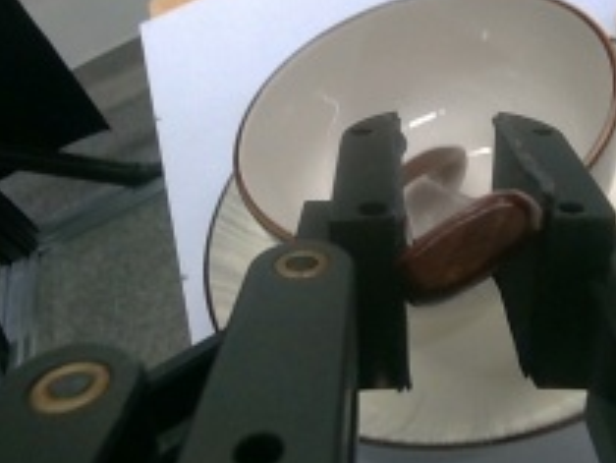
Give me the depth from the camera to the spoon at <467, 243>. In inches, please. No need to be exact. About 3 in from the camera.
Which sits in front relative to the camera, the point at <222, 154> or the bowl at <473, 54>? The bowl at <473, 54> is nearer.
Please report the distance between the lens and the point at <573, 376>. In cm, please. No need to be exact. Looks like 9 cm.
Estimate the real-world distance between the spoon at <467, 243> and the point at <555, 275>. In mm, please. roughly 13 mm
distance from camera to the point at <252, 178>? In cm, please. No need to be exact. Approximately 20 cm.
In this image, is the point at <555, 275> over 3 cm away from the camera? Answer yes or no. Yes
